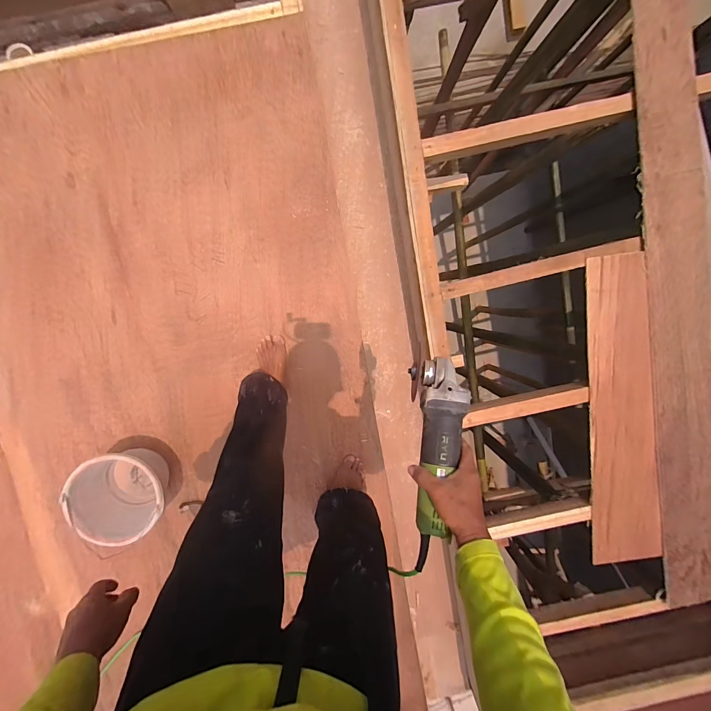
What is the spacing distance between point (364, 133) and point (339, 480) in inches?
44.74

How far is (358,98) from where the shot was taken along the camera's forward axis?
1148mm

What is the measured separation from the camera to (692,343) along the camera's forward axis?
1117mm

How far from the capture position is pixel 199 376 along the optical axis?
1.045 meters

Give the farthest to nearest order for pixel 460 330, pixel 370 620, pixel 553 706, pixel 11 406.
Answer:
pixel 460 330 → pixel 11 406 → pixel 370 620 → pixel 553 706

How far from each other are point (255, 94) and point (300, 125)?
0.144m

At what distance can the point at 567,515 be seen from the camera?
117.4 cm

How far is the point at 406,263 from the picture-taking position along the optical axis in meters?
1.219

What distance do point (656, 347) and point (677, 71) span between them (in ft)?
2.537

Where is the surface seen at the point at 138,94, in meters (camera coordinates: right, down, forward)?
(-0.591, -0.709, 0.943)

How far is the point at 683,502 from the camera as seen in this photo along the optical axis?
1.238 m

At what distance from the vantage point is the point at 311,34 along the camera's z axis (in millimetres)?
1116

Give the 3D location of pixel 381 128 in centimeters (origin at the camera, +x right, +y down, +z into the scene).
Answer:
(8.8, -75.6, 115.3)

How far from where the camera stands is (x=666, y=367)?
1128 mm

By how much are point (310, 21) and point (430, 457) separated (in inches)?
54.39

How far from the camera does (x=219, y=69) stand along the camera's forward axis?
939 millimetres

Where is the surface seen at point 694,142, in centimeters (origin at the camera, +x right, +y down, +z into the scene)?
(95.1, -59.8, 97.4)

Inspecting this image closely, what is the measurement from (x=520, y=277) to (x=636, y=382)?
0.534 meters

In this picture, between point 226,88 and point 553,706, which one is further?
point 226,88

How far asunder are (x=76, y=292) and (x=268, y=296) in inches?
21.62

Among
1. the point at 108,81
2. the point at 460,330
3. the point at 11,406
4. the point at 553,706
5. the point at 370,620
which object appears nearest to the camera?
the point at 553,706

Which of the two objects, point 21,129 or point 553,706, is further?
point 21,129

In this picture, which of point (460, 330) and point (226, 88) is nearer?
point (226, 88)
